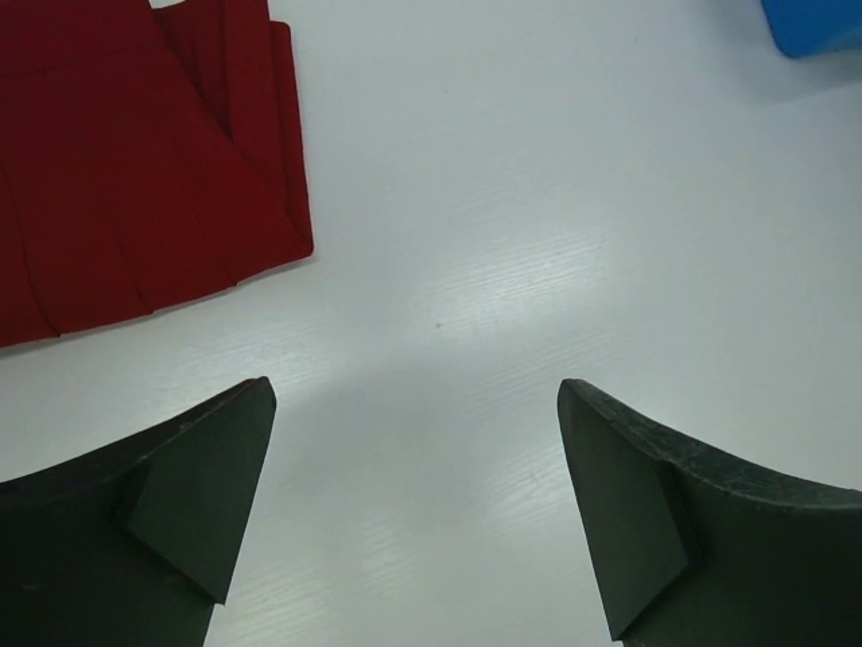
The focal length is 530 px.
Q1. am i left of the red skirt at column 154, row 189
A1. No.

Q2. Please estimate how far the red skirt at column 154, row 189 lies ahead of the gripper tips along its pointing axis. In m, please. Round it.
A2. 0.19

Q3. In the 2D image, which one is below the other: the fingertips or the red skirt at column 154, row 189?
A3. The fingertips.

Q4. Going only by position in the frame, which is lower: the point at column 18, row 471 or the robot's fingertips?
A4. The point at column 18, row 471.

